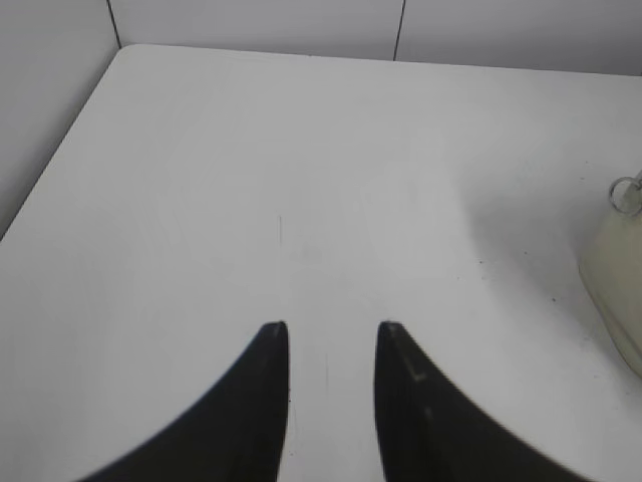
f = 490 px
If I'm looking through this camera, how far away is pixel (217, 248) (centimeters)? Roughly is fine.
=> 44 centimeters.
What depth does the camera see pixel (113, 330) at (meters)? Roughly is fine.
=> 0.38 meters.
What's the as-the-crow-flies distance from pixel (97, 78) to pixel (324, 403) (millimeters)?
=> 499 millimeters.
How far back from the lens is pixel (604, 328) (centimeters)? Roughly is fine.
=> 41 centimeters.
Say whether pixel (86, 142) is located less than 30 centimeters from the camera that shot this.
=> No.
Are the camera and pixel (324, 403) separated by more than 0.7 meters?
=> No.
